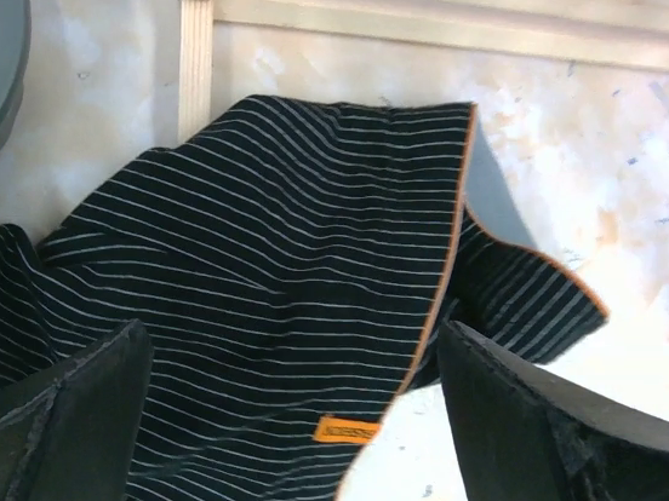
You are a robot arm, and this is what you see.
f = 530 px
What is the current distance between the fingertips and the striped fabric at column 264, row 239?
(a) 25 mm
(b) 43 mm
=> (b)
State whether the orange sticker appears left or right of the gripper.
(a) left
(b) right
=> (b)
